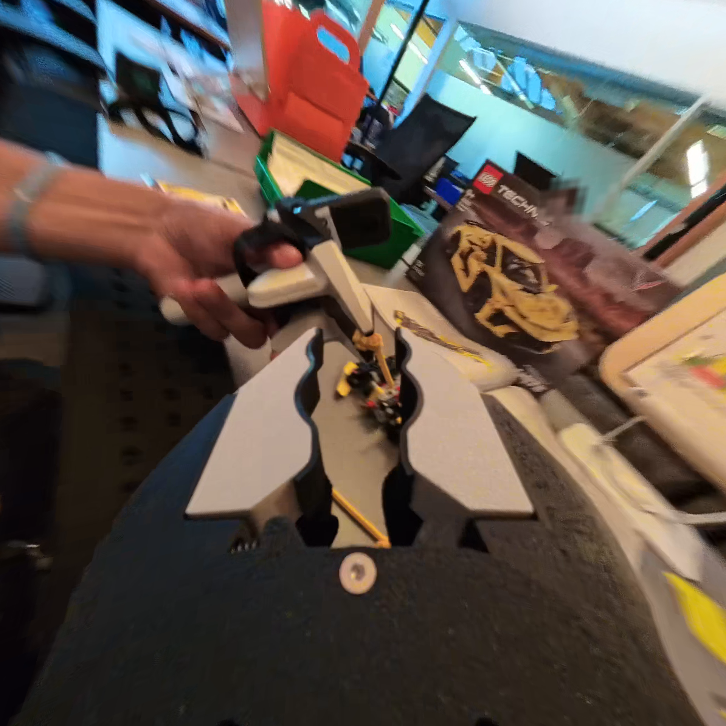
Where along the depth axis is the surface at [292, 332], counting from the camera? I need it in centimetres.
Roughly 21 cm
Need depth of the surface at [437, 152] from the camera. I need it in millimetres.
Roughly 1209 mm
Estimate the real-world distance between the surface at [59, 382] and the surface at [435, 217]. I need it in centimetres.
Roughly 247 cm
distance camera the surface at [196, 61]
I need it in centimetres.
Roughly 114 cm
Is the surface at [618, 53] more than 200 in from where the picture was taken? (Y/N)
N
